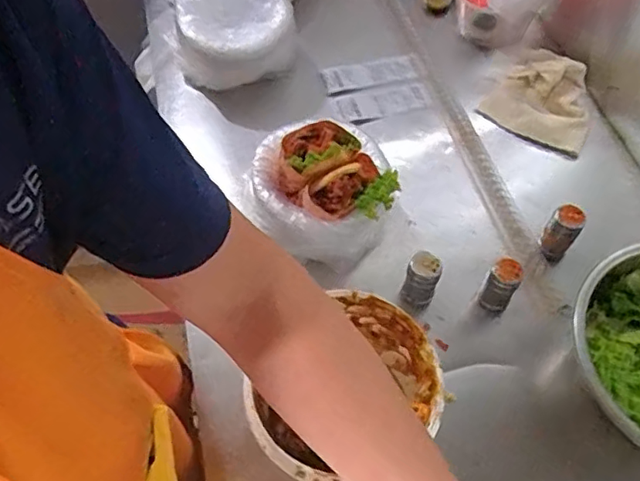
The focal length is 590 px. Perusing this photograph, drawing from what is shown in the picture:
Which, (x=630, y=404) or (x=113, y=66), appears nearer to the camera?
(x=113, y=66)

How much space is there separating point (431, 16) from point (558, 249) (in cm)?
52.4

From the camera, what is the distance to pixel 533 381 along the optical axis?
72.9 centimetres

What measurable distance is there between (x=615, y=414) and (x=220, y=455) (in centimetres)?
43.7

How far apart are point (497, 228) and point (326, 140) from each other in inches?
11.33

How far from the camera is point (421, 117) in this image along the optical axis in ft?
3.15

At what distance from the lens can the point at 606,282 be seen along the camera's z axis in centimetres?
73.2

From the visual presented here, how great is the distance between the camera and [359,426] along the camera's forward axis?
1.252 ft

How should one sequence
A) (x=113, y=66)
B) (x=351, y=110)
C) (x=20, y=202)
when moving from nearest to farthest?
(x=20, y=202)
(x=113, y=66)
(x=351, y=110)

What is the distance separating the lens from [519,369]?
0.74m

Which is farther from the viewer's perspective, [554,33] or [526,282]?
[554,33]

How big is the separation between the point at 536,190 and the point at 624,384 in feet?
1.09

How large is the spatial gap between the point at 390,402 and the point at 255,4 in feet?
2.46

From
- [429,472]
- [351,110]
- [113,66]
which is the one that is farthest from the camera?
[351,110]

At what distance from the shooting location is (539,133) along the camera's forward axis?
0.91 meters

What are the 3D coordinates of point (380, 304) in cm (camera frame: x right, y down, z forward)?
(6.4, 6.7, 61.4)

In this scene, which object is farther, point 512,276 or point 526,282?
point 526,282

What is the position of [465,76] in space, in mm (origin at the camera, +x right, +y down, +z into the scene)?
(255, -287, 1029)

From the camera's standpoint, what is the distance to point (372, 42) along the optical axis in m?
1.06

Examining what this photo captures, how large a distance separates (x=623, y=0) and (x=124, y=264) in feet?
3.14

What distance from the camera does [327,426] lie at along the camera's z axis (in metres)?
0.39

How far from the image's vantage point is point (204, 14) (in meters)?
0.91

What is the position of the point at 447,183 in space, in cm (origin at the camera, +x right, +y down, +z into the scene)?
(19.2, -8.6, 88.7)
